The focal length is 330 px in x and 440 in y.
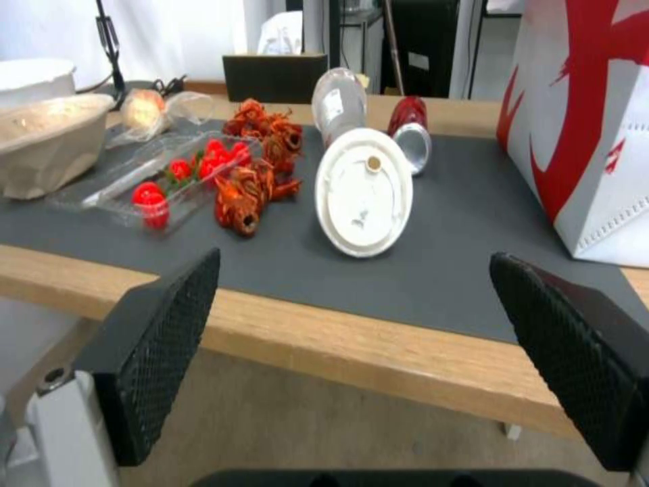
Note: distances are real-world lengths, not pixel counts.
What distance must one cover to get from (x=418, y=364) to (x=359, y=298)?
7.2 centimetres

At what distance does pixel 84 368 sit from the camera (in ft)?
0.226

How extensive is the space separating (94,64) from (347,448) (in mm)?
1179

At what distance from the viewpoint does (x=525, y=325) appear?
10.4 centimetres

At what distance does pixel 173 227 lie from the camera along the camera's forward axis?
0.379 meters

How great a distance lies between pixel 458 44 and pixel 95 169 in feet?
8.381

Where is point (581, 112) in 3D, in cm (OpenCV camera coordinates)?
(24.3, -9.5, 31.0)

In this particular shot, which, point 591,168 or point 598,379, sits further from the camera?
point 591,168

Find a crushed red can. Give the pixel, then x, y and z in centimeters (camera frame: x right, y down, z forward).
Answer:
(412,131), at (11.7, -11.5, 44.1)

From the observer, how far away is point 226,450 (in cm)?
105.3

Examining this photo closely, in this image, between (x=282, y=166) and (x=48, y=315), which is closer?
(x=282, y=166)

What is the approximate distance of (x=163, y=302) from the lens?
8.7 cm

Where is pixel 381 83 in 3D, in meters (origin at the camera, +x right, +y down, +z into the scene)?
(0.463, -1.009, 2.716)

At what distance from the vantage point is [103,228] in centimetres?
39.0

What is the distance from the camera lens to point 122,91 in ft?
2.589

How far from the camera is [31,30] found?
995 millimetres

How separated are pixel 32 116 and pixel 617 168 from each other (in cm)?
73.5

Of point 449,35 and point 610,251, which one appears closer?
point 610,251
